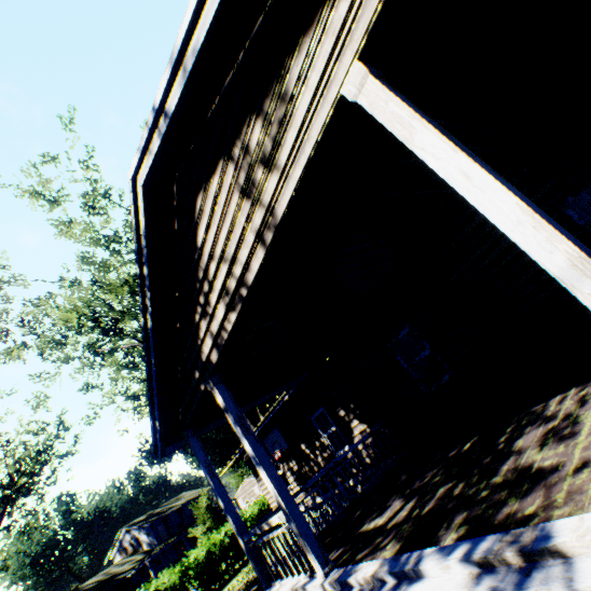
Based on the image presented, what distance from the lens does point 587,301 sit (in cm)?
190

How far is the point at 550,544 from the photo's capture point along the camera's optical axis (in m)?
2.23

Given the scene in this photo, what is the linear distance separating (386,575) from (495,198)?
12.7 feet

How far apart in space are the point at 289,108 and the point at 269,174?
654mm

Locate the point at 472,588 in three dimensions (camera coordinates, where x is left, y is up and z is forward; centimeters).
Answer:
(-137, -226, 254)

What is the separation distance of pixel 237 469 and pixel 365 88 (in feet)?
280

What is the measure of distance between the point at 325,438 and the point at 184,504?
49822 millimetres

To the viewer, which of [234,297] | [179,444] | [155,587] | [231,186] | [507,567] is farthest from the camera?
[155,587]

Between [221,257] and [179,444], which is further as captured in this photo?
[179,444]

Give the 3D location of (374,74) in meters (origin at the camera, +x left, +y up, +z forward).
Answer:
(-0.60, 1.65, 2.62)

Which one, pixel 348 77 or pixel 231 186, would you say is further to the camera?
pixel 231 186

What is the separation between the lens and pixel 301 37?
2.95 meters

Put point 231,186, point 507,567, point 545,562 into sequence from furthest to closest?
1. point 231,186
2. point 507,567
3. point 545,562

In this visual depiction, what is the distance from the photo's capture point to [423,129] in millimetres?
2372

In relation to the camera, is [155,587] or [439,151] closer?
[439,151]

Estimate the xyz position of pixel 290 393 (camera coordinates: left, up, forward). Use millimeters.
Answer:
(151, -3143, 10964)

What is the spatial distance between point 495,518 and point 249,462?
15967 mm

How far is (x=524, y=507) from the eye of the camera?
3010 millimetres

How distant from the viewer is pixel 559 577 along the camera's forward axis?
206 cm

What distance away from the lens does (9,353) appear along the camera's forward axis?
60.0ft

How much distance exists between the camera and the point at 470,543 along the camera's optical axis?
2.93 m

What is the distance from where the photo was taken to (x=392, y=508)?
5779 millimetres

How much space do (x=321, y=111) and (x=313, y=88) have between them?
207mm
